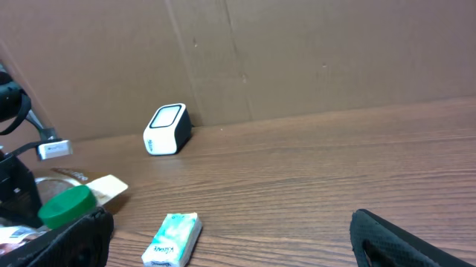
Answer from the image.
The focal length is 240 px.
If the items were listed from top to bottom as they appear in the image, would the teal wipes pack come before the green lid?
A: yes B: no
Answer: B: no
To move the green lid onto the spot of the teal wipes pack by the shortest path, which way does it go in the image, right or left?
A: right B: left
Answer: A: right
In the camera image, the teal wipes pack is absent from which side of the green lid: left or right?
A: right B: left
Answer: B: left
